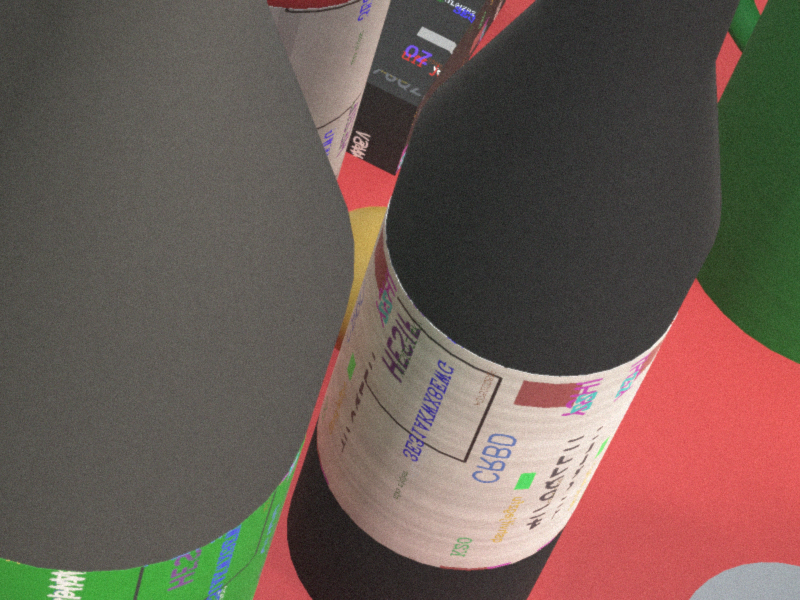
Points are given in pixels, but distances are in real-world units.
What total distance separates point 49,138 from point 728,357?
0.323 meters

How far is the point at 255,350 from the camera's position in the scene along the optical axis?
324 mm

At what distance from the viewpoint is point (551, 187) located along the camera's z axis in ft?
1.321

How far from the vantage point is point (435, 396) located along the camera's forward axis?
44.7 centimetres

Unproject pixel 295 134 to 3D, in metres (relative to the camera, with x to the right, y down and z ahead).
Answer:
(-0.014, -0.023, 0.318)

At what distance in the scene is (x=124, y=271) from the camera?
307mm

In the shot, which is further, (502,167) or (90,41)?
(502,167)

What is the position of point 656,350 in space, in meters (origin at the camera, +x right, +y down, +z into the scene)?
(0.050, 0.010, 0.449)

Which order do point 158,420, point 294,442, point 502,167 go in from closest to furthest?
point 158,420, point 294,442, point 502,167

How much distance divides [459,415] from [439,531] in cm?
4.2

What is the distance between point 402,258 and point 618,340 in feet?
0.142

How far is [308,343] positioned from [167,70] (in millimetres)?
57

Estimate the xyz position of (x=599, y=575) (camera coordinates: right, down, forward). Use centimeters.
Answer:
(4.7, 6.5, 54.7)

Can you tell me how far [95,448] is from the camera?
32.2 centimetres

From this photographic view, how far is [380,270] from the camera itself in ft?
1.471

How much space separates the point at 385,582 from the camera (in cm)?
50.2

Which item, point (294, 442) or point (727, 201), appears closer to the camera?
point (294, 442)

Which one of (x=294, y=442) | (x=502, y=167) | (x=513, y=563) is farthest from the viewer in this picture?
(x=513, y=563)

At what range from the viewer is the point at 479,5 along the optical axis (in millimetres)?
605

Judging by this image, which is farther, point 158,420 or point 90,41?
point 158,420

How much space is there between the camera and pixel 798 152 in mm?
552

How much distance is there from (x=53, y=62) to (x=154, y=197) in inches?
0.87

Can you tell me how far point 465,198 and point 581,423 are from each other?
0.062 metres
